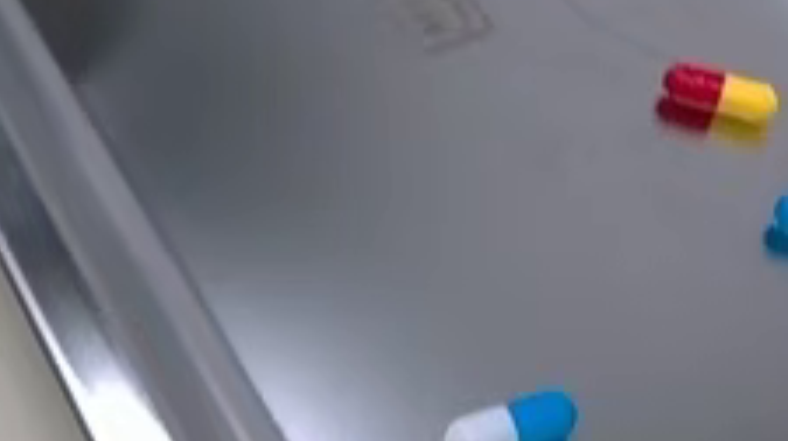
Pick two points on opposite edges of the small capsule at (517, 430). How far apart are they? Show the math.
Actual size ≈ 1.9 cm
Edges: (446, 430), (572, 430)
Size in pixels = 572 - 446 = 126 px
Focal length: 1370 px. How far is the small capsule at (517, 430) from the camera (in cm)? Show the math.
Depth = focal length × actual size / size in pixels = 1370 × 1.9 / 126 = 20.7 cm
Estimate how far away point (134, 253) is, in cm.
22.8
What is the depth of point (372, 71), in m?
0.258
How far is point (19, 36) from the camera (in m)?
0.261
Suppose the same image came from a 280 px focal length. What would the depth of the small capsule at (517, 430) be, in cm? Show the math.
Depth = focal length × actual size / size in pixels = 280 × 1.9 / 126 = 4.2 cm
